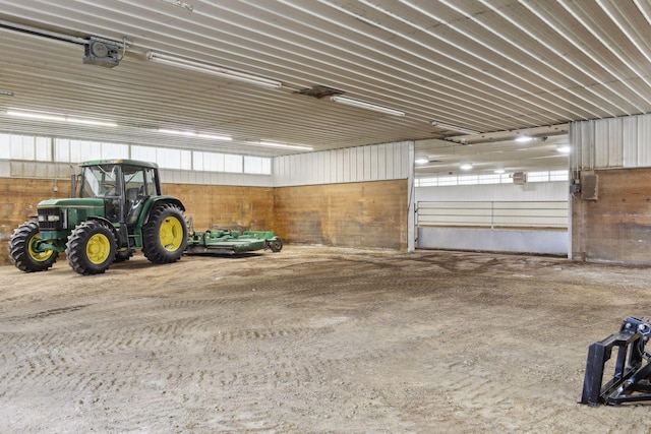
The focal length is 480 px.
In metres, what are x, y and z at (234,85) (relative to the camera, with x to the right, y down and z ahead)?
(-1.77, -2.55, 9.34)

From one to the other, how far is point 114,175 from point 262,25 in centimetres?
691

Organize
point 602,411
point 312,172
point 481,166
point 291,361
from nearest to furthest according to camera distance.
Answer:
point 602,411 → point 291,361 → point 312,172 → point 481,166

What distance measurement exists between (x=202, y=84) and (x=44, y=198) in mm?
7771

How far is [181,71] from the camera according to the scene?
27.3 feet

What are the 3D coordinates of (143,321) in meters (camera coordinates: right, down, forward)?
(-2.28, 1.31, 6.02)

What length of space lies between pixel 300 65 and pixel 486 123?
7195mm

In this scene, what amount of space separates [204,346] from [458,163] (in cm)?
2048

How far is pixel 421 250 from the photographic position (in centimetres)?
1634

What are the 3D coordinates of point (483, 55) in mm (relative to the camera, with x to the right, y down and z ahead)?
(2517, -2574, 7641)

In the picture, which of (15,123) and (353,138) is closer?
(15,123)

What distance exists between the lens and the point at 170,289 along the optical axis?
859 centimetres

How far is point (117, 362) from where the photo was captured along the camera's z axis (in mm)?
4395

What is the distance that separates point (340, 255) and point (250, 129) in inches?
185

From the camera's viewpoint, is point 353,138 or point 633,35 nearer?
point 633,35

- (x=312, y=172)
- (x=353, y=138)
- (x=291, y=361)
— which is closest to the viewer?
(x=291, y=361)

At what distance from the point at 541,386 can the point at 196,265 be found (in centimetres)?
963

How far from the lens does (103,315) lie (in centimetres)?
641

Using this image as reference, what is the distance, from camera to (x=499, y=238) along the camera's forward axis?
15367mm

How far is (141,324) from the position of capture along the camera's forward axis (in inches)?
231

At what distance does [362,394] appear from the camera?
3582 millimetres

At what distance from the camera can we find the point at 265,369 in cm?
417

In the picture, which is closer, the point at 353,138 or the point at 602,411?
the point at 602,411
